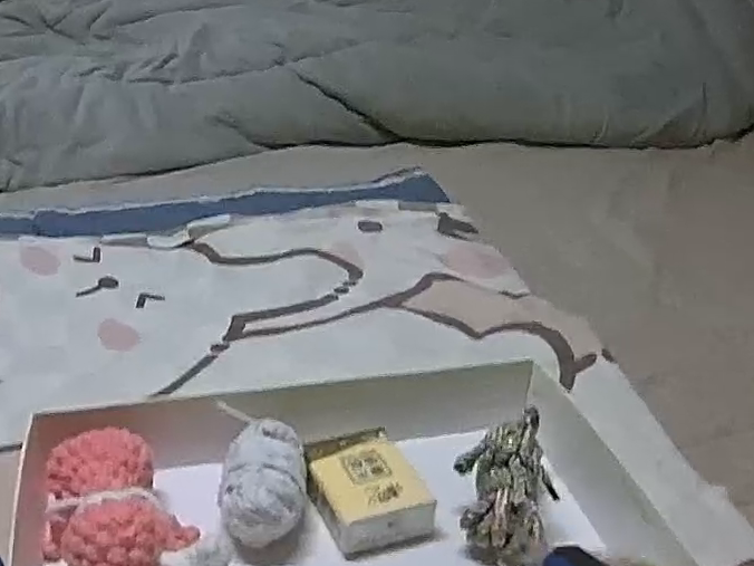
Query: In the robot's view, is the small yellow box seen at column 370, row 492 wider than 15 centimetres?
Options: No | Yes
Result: No
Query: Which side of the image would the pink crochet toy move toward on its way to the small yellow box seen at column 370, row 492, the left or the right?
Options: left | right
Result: right
